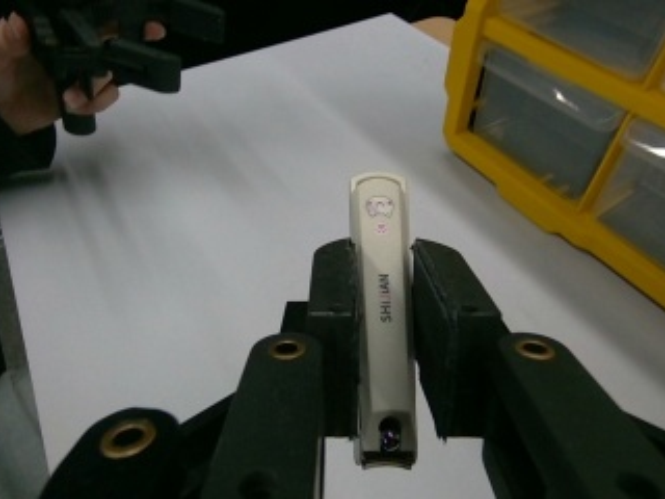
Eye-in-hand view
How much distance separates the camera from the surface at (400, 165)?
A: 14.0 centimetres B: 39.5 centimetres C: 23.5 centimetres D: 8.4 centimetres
B
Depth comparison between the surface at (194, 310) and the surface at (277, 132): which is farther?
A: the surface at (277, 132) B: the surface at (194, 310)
A
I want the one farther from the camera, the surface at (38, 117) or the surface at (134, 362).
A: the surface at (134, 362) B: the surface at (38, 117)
B
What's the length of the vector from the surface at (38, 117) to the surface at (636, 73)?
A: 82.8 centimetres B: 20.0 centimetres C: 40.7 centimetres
C
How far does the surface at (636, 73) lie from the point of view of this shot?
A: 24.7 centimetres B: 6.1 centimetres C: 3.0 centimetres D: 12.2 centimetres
A
